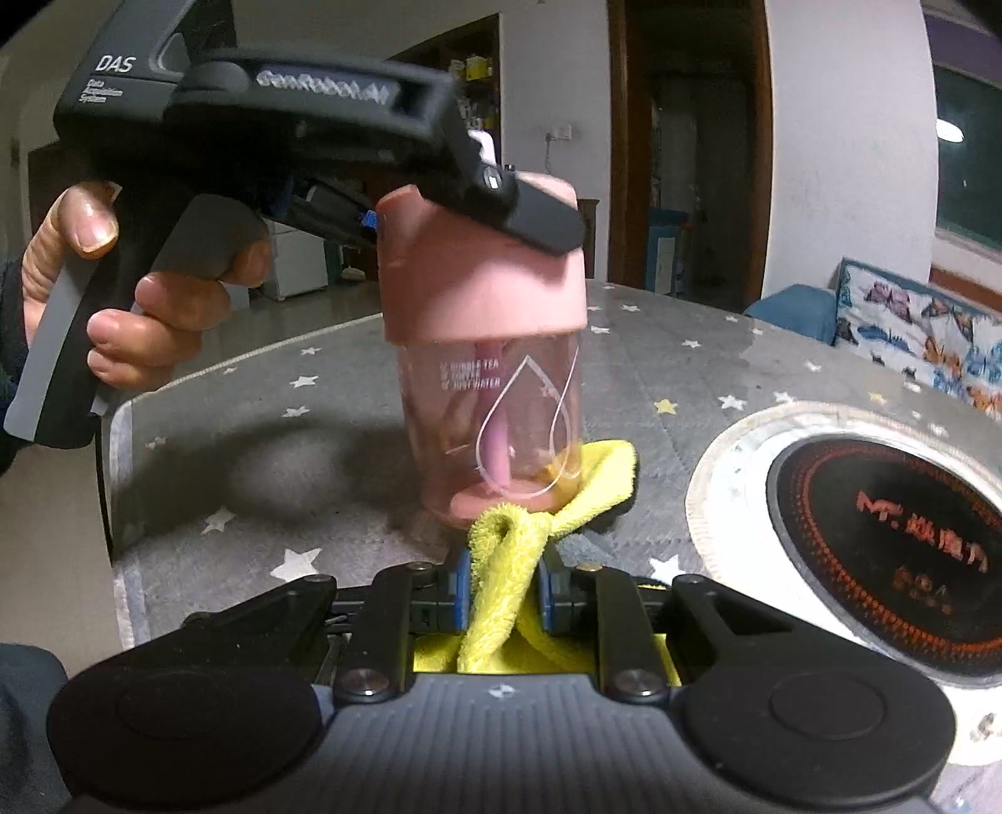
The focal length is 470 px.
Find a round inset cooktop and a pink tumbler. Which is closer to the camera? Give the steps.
Round inset cooktop: pixel (895, 538), depth ≈ 19.7 cm
Pink tumbler: pixel (485, 315), depth ≈ 14.6 cm
Comparison: 14.6 < 19.7
Closer: pink tumbler
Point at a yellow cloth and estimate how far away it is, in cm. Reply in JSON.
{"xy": [499, 620], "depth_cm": 10.7}
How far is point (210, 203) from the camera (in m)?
0.120
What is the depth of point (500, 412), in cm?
15.8
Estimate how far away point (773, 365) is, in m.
0.415
